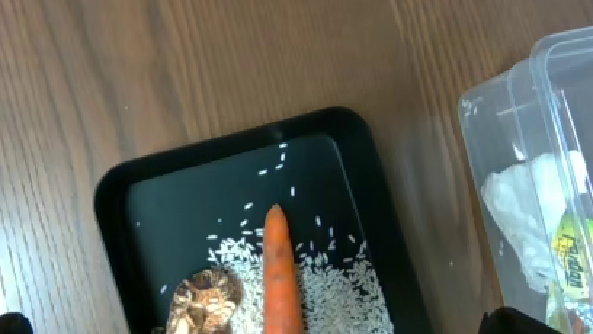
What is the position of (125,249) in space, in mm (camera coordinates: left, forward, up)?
(113, 305, -54)

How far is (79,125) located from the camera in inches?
12.07

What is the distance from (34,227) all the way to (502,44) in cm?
39.7

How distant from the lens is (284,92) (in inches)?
13.94

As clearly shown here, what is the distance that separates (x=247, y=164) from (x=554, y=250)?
0.709 feet

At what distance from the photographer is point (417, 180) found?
14.96 inches

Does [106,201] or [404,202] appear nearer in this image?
[106,201]

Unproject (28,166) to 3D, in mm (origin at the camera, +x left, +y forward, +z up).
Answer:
(175, 294, 0)

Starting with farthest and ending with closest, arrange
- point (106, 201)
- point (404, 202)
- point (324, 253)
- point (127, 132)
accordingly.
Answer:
1. point (404, 202)
2. point (324, 253)
3. point (127, 132)
4. point (106, 201)

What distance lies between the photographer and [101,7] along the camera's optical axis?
320mm

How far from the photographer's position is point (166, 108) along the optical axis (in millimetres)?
326

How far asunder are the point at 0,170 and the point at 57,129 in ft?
0.143

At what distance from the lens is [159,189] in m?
0.316

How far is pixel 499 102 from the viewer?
357mm

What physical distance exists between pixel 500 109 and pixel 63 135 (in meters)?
0.309

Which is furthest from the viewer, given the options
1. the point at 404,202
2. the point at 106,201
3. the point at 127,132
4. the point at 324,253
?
the point at 404,202

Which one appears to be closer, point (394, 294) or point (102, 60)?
point (102, 60)

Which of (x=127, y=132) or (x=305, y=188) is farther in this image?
(x=305, y=188)

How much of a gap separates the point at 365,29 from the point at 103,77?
0.670 feet

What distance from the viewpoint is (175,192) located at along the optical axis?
31.9 centimetres

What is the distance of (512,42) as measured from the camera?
1.394 ft

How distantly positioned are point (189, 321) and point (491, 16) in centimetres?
35.3

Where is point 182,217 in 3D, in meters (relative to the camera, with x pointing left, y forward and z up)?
(0.078, 0.318, -0.034)
